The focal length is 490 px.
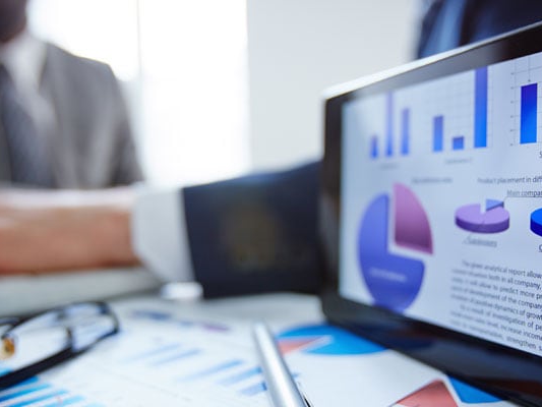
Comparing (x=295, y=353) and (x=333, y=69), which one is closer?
(x=295, y=353)

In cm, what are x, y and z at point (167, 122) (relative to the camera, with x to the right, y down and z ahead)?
(-52, -41, 245)

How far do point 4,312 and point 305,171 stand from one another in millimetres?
292

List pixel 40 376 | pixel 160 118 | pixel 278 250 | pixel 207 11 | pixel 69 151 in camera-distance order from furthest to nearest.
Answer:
1. pixel 160 118
2. pixel 207 11
3. pixel 69 151
4. pixel 278 250
5. pixel 40 376

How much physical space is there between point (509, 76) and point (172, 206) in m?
0.32

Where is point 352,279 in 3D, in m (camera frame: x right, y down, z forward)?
(0.06, 0.05, 0.35)

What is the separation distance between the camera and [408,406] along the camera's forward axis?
0.78 ft

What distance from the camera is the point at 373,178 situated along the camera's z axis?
0.32 meters

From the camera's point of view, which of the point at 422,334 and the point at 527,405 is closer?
the point at 527,405

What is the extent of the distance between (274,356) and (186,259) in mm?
207

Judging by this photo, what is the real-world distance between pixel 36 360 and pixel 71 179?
3.39ft

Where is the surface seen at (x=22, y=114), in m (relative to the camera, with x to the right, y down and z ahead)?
(-0.57, -0.21, 1.11)

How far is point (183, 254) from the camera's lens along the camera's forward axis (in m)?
0.48

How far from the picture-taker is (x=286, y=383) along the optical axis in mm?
246

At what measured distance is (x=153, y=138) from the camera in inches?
98.8

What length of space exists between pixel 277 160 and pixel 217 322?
4.36 feet

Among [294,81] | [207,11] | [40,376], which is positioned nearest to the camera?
[40,376]

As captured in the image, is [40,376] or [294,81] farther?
[294,81]

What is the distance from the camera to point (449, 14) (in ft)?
1.45

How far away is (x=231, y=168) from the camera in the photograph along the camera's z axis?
208 cm

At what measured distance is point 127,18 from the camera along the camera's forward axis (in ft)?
7.89

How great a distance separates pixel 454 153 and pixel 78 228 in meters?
0.41

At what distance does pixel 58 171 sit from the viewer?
3.93 ft
